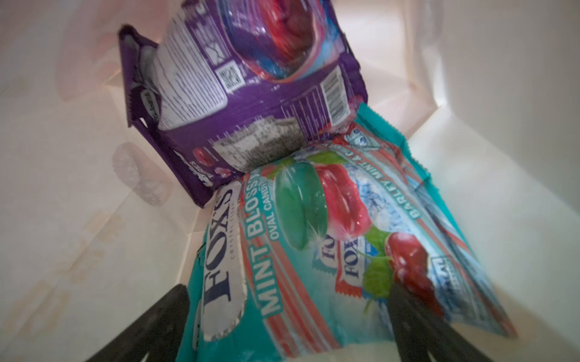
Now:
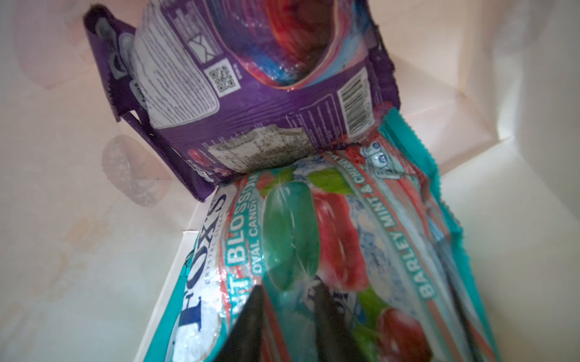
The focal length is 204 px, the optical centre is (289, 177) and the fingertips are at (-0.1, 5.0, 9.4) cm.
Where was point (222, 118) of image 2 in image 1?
[229, 111]
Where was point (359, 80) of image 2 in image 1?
[335, 75]
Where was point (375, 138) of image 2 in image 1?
[354, 127]
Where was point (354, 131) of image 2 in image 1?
[336, 120]
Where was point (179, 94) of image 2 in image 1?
[193, 93]
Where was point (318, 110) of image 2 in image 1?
[307, 100]
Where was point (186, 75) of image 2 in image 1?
[201, 75]
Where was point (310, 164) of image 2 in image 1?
[305, 152]
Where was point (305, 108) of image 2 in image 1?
[297, 98]
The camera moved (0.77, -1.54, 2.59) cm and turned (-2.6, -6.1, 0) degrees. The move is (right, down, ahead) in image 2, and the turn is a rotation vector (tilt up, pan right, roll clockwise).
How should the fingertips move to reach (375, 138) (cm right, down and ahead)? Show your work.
Same point in image 1: (354, 127)
Lens distortion: small, but non-square pixels can throw off triangulation
Depth ≈ 10.7 cm
Right of the camera = (x − centre x) × depth / focal length = (375 − 289) × 10.7 / 204 = 4.5 cm
Down from the camera = (y − centre y) × depth / focal length = (138 − 177) × 10.7 / 204 = -2.0 cm
From the fingertips = (right, down, depth) − fingertips = (4.5, -2.0, 10.7) − (-0.1, 5.0, 9.4) = (4.6, -7.0, 1.3) cm
Between the fingers? no
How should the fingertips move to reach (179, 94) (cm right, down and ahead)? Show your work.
Same point in image 1: (193, 93)
Lens distortion: small
Corrected for the turn = (193, 93) rotated by (2.6, 6.1, 0) degrees = (217, 86)
Shift in x = 217 − 179 = 38 px
Pixels from centre = 217 − 289 = -72 px
Depth = (focal length × move right − pixels from centre × move ahead) / shift = (204 × 0.77 − (-72) × 2.59) / 38 = (157.08 − (-186.48)) / 38 = 343.56 / 38 = 9.0 cm
Right of the camera ≈ -4.9 cm
Down from the camera ≈ -3.5 cm
From the fingertips = (right, down, depth) − fingertips = (-4.9, -3.5, 9.0) − (-0.1, 5.0, 9.4) = (-4.8, -8.5, -0.4) cm
Between the fingers? no
